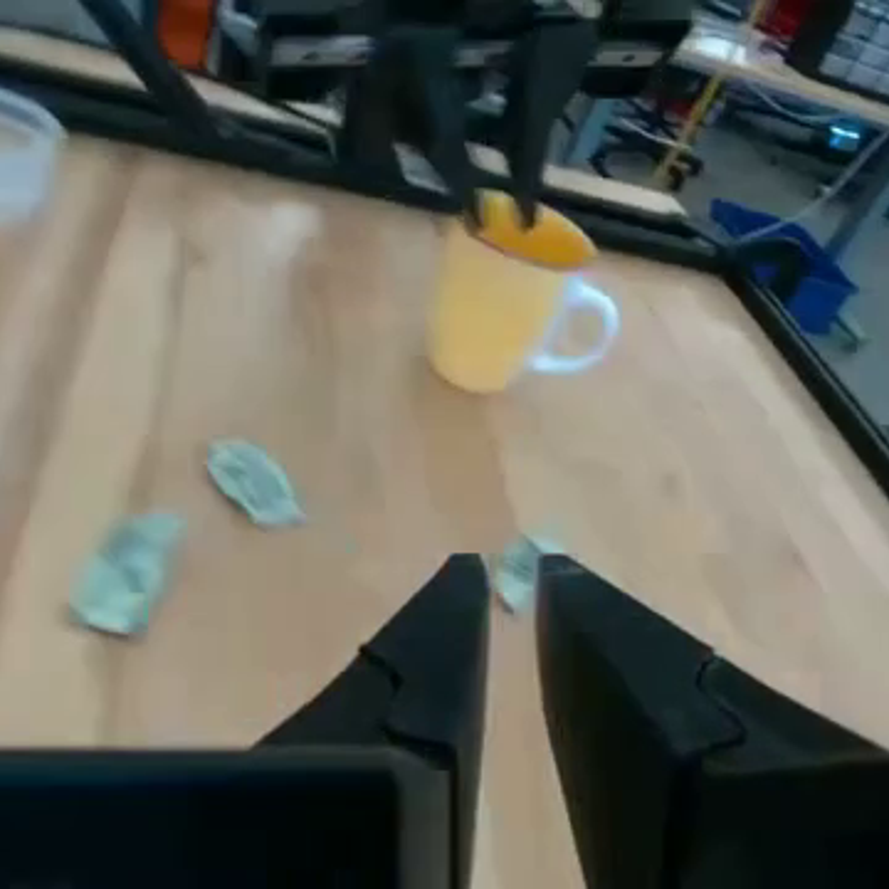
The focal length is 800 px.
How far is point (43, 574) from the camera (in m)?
0.324
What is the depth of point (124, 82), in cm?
65.7
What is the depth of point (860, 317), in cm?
326.2
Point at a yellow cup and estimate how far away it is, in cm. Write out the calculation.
Pixel: (509, 292)
Opposite edges: (440, 285), (616, 312)
Size in the image = √((616 − 440)² + (312 − 285)²) = 178 px
Actual size ≈ 10.6 cm
Depth = focal length × actual size / size in the image = 800 × 10.6 / 178 = 47.6 cm
